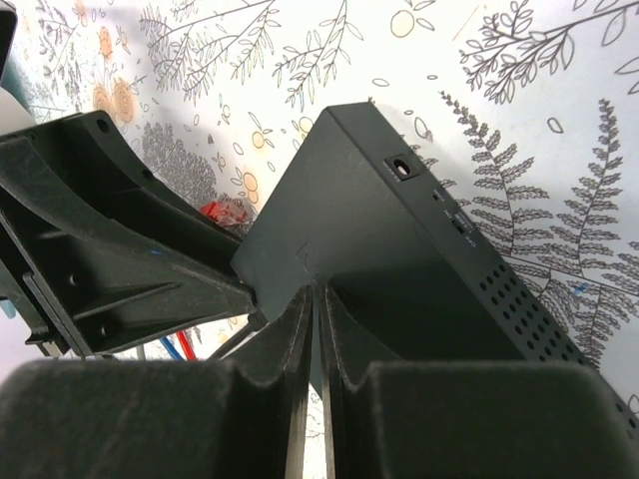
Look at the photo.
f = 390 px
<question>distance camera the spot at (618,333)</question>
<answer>11.0 cm</answer>
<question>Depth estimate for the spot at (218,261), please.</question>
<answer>20.5 cm</answer>
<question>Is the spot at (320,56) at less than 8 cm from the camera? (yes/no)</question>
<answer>no</answer>
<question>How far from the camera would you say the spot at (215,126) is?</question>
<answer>20.9 cm</answer>
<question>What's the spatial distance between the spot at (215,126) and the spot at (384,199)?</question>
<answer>12.6 cm</answer>
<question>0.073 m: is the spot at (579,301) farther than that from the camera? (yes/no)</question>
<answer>yes</answer>
